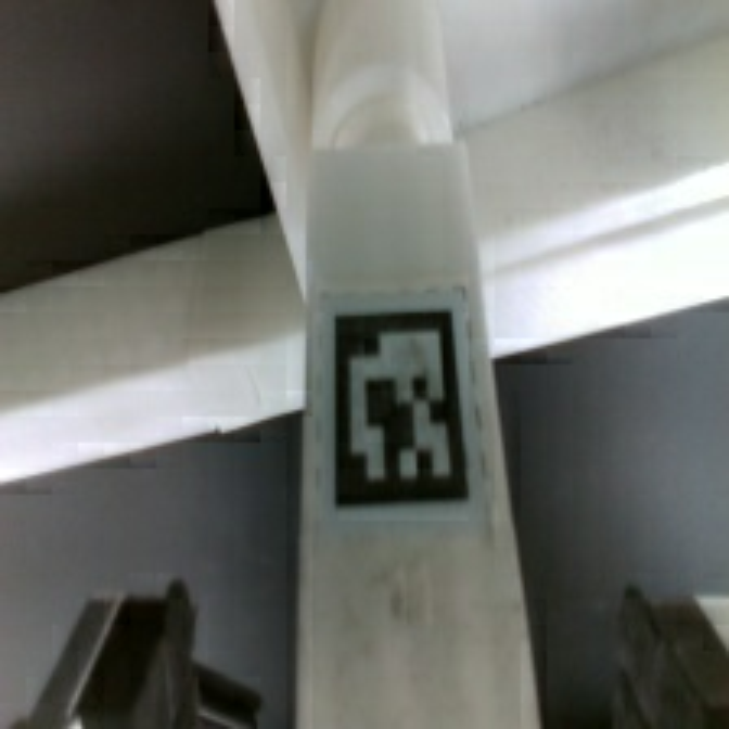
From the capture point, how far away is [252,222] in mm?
162

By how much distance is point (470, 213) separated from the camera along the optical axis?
9.5 cm

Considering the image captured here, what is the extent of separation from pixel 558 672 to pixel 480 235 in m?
0.288

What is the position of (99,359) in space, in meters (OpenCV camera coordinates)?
(-0.081, 0.000, 0.154)

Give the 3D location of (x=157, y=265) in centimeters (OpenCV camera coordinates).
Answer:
(-6.7, -1.7, 16.3)

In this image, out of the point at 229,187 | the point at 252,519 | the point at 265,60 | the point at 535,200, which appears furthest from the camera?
the point at 252,519

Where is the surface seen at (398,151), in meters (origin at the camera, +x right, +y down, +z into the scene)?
(0.005, -0.022, 0.097)

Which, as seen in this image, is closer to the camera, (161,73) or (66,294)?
(161,73)

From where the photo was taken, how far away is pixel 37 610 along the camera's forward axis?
0.290 m

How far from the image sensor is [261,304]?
0.149m

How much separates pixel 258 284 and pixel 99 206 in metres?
0.052

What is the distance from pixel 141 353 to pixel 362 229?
0.096 meters

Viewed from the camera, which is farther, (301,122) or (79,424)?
(79,424)

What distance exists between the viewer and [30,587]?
277 mm

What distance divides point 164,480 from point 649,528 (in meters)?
0.240

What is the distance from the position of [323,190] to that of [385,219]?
0.035 ft

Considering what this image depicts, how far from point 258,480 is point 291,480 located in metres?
0.015

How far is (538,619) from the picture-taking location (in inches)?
12.49

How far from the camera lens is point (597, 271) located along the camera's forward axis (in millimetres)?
136

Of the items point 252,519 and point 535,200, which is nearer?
point 535,200

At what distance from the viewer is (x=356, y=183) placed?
0.285ft

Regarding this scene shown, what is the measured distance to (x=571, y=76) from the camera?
14.0cm

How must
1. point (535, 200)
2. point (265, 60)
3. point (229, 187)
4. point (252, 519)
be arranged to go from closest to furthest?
1. point (265, 60)
2. point (535, 200)
3. point (229, 187)
4. point (252, 519)
